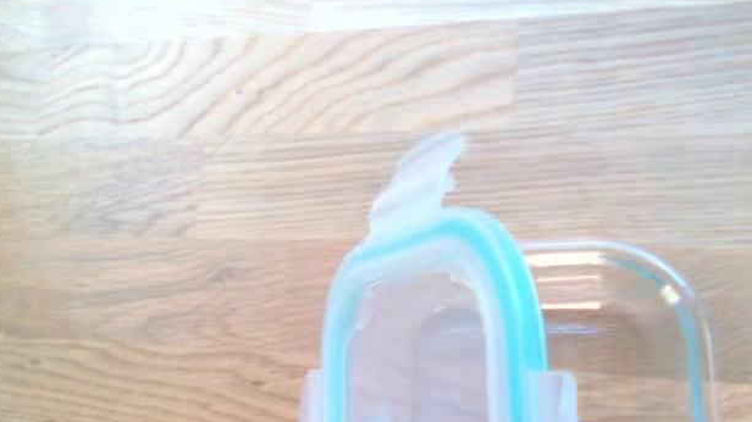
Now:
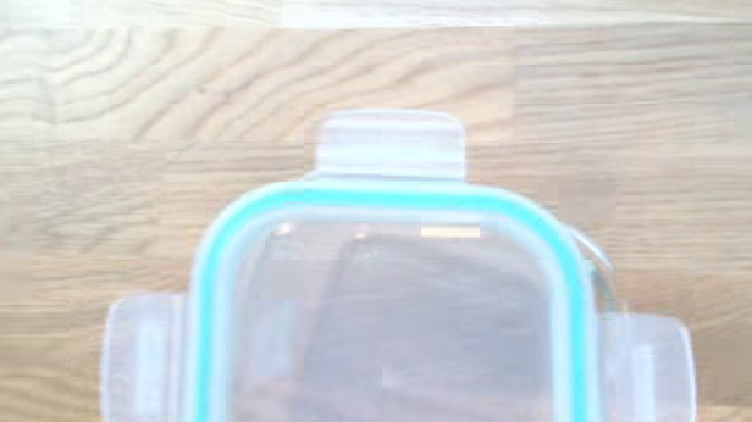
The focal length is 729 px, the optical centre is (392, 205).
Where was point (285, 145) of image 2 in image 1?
[306, 137]
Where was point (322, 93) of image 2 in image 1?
[341, 89]
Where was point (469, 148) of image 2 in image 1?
[471, 133]
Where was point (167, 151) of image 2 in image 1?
[207, 145]
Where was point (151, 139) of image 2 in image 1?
[195, 135]
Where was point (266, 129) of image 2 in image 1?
[291, 123]
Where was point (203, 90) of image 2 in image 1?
[240, 91]
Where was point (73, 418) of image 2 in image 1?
[118, 381]
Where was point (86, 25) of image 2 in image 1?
[146, 39]
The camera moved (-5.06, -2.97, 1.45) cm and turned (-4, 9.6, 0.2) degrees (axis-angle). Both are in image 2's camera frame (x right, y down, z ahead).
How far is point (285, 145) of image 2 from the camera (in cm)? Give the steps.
In image 1: (306, 137)
Lens distortion: small
Without the rotation = (306, 137) rotated by (4, -9.6, -0.2) degrees = (177, 82)
Disparity in x = 177 − 285 = -108 px
Pixels from centre = 177 − 392 = -215 px
Depth = (focal length × move right − pixels from centre × move ahead) ÷ disparity = (729 × (-5.06) − (-215) × 1.45) ÷ (-108) = (-3688.74 − (-311.75)) ÷ (-108) = -3376.99 ÷ (-108) = 31.3 cm
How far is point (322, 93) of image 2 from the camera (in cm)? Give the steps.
In image 1: (341, 89)
Lens distortion: small
Without the rotation = (341, 89) rotated by (4, -9.6, -0.2) degrees = (213, 33)
Disparity in x = 213 − 322 = -109 px
Pixels from centre = 213 − 392 = -179 px
Depth = (focal length × move right − pixels from centre × move ahead) ÷ disparity = (729 × (-5.06) − (-179) × 1.45) ÷ (-109) = (-3688.74 − (-259.55)) ÷ (-109) = -3429.19 ÷ (-109) = 31.5 cm
